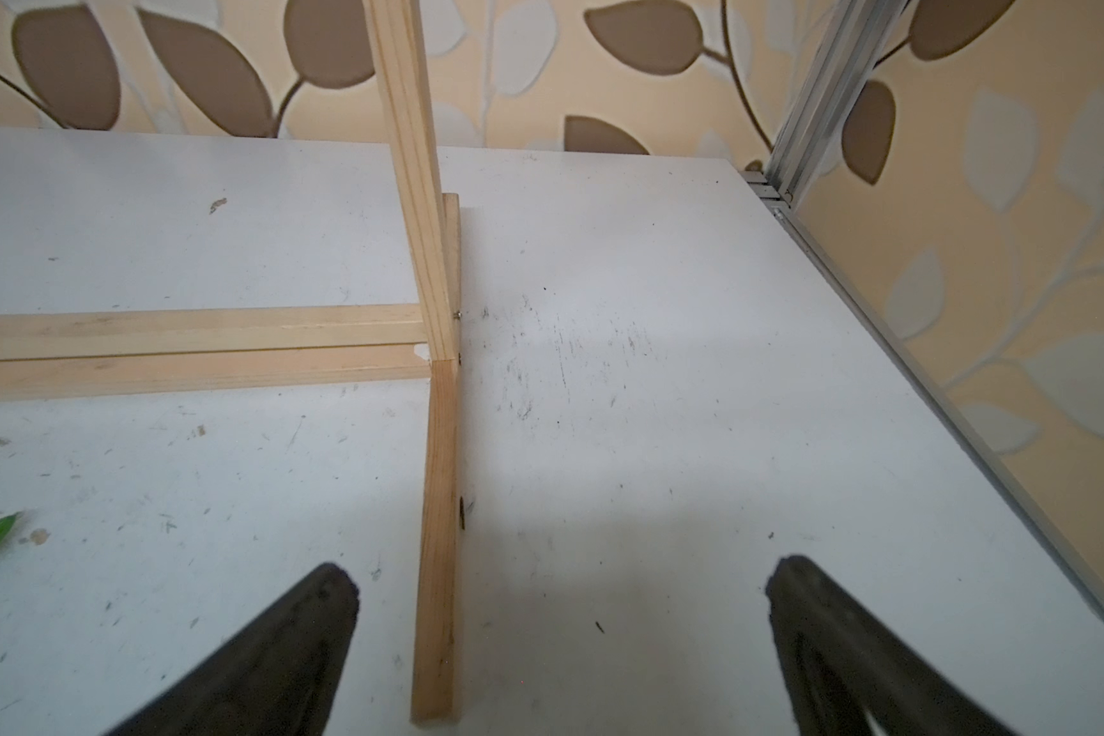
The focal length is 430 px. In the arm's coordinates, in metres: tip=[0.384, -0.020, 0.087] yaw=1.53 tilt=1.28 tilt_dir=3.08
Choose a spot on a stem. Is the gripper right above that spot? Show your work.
Stem: at (768, 143)
Going straight down, the gripper lands at: (537, 675)
Error right in the image ≈ 0.206 m
Error up in the image ≈ 0.397 m
Image right, in the arm's axes = (cos(yaw), sin(yaw)) = (cos(1.53), sin(1.53)) = (0.041, 0.999)
Image up, in the arm's axes = (-sin(yaw), cos(yaw)) = (-0.999, 0.041)
Move = error right · image right + error up · image up = 0.206 · (0.041, 0.999) + 0.397 · (-0.999, 0.041) = (-0.388, 0.222) m
Goal = tip + move = (0.384, -0.020) + (-0.388, 0.222) = (-0.004, 0.202) m
Distance to move = √((-0.388)² + 0.222²) = 0.447 m
Lined up (within 0.02 m)? 0.447 ≥ 0.02, so no
